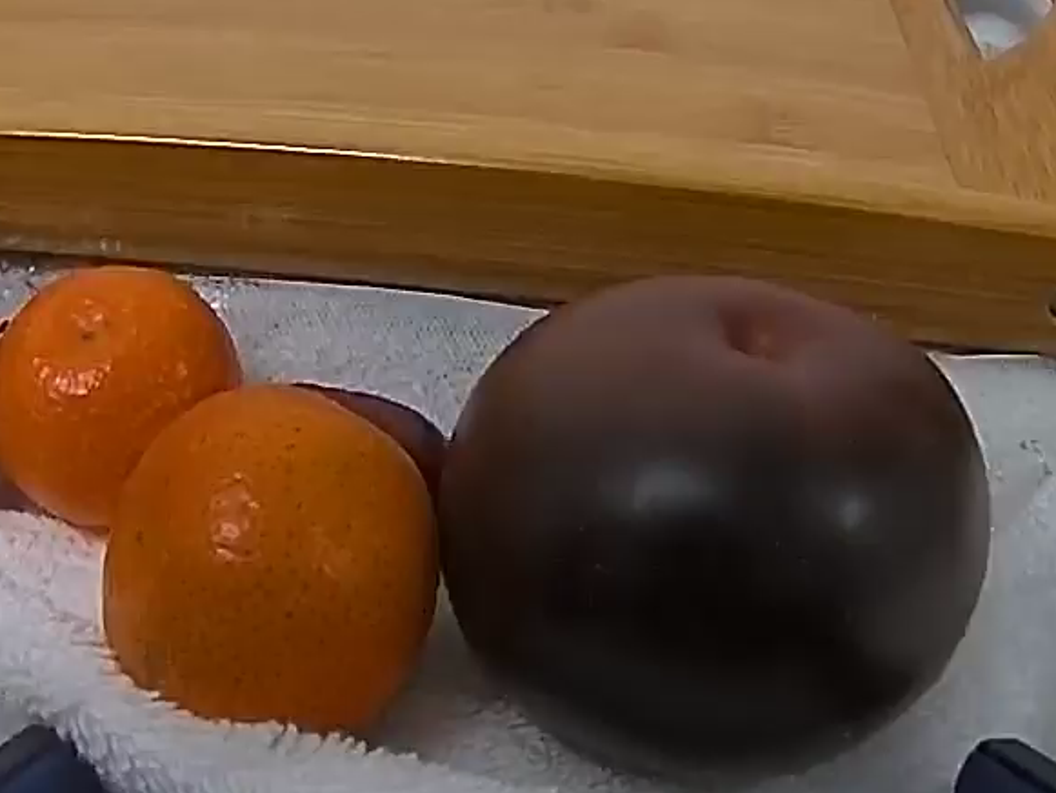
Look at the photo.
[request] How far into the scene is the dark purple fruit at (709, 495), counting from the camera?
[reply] about 13.5 cm
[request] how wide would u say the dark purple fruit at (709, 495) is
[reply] about 6.0 cm
